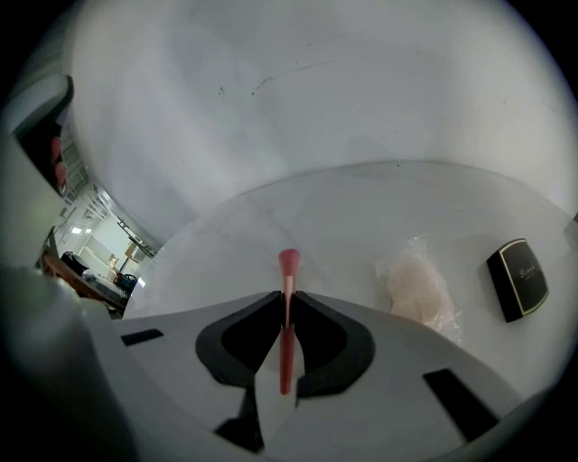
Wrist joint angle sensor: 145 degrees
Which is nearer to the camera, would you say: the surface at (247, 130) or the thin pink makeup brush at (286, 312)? The thin pink makeup brush at (286, 312)
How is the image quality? Slightly blurry, with dark corners
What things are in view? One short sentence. A pink brush held in black gripper fingers, a clear plastic-wrapped pale item and a black box with gold trim on a white surface.
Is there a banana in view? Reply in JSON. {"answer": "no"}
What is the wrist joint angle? 145 degrees
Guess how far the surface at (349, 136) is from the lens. Approx. 19.9 centimeters
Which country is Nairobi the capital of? Kenya
